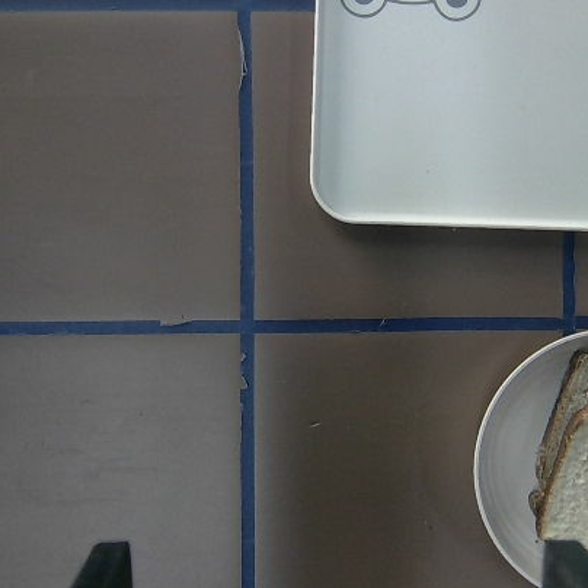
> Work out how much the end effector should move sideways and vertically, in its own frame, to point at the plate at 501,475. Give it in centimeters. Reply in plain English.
To line the gripper up with the plate at 501,475 in its own frame, it should move 15.1 centimeters right and 9.5 centimeters down.
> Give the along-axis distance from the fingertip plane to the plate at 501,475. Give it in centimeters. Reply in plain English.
Moving straight along its axis, the tool tip reaches the level of the plate at 501,475 after 32.7 centimeters.
